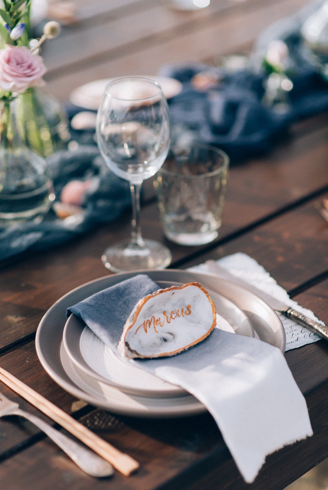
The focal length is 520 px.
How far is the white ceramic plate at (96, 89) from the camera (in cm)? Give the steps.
Edge pixels: (69, 99), (179, 82)
Physical size ≈ 26.6 cm
Size in the image = √((179 − 69)² + (99 − 82)²) = 111 px
Depth = focal length × physical size / size in the image = 520 × 26.6 / 111 = 124.6 cm
